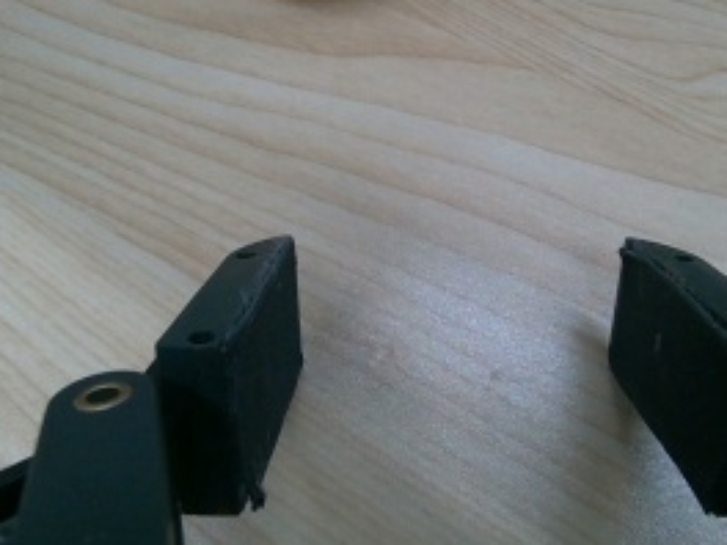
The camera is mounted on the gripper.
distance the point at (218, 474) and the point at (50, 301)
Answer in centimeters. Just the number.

6.7

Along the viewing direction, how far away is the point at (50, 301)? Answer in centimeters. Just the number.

11.7

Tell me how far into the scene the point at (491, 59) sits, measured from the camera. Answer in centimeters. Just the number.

14.0

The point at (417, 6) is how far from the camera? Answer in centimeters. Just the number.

15.1

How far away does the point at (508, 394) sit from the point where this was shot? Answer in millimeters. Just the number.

102

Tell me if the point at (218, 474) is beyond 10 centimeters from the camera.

no

